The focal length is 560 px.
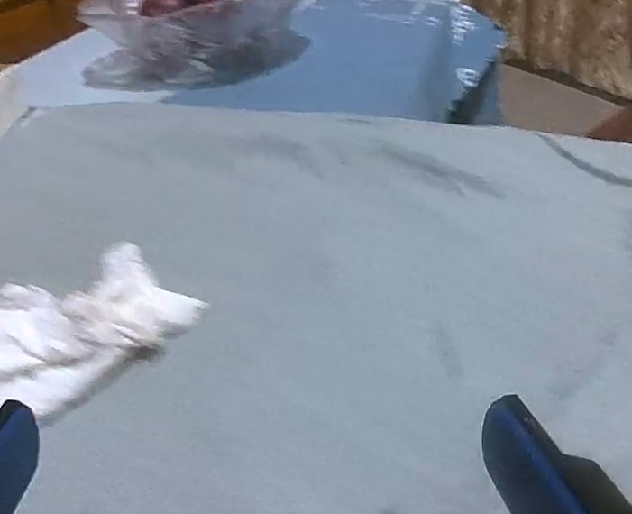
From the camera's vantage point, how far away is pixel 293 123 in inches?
14.87

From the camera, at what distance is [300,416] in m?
0.21

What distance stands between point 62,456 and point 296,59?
19.18 inches

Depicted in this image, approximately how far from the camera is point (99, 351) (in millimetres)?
220

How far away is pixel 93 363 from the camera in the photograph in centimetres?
22.2

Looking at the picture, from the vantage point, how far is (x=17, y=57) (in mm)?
1063

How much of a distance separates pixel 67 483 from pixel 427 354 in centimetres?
15.6

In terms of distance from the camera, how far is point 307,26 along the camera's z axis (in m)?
0.69

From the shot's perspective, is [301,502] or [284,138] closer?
[301,502]

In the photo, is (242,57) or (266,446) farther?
(242,57)

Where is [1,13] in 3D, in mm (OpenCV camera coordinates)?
(-682, -539, 993)

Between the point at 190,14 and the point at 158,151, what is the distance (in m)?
0.15

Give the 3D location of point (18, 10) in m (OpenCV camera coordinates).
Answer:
(-0.652, -0.553, 1.019)

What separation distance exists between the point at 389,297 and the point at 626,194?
171 millimetres

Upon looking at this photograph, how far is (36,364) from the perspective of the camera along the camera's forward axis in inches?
8.32

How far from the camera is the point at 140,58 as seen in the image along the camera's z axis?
1.742 ft

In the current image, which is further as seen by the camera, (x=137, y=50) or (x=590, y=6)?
(x=590, y=6)

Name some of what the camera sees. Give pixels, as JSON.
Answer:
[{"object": "glass fruit bowl", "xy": [202, 13]}]
